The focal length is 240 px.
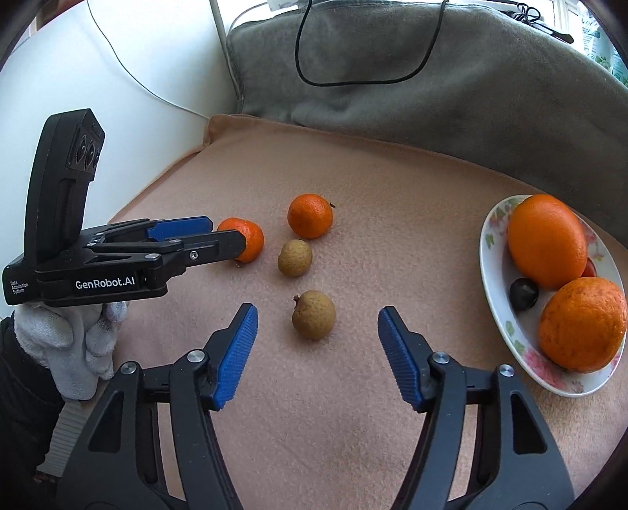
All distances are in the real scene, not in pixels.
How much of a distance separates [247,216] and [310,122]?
0.177m

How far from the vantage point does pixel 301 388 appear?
0.125m

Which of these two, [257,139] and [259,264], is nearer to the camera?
[259,264]

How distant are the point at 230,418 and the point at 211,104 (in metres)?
0.451

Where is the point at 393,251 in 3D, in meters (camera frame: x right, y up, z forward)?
(0.060, -0.003, 0.180)

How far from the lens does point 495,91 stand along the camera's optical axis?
13.5 cm

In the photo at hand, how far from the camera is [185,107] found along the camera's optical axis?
1.030ft

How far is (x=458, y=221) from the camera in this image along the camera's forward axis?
0.187m

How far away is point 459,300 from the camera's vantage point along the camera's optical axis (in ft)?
0.472

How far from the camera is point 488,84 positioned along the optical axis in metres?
0.136

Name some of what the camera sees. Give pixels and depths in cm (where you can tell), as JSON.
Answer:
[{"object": "peach cloth", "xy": [392, 188], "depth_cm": 22.5}, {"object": "spotty orange", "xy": [581, 324]}, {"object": "flowered plate", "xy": [495, 219], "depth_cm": 14.9}, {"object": "small dark fruit", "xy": [523, 294]}]

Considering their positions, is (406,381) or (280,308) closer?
(406,381)

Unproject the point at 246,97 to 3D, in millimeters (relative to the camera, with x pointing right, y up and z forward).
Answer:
(-120, 262, 353)

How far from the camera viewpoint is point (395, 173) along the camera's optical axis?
0.239 m

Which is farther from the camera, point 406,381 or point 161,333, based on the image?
point 161,333

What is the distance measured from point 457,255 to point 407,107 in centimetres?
15.7

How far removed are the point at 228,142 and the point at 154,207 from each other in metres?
0.164

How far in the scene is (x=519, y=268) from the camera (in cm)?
12.8
